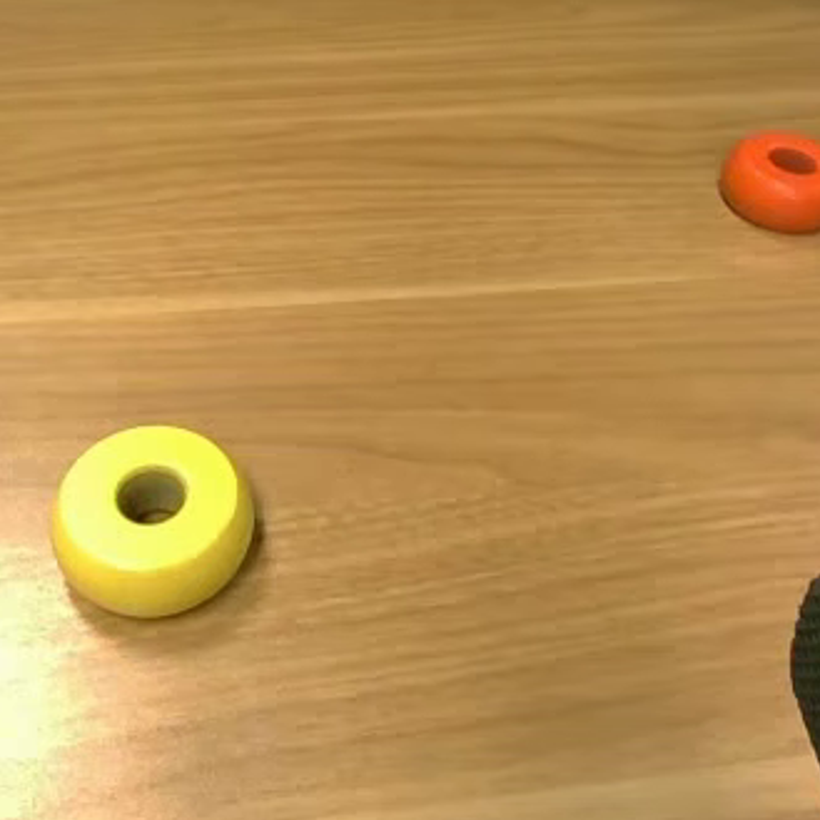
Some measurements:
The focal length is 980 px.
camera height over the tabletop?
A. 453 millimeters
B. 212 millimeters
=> B
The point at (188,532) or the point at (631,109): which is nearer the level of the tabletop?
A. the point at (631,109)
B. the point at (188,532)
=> A
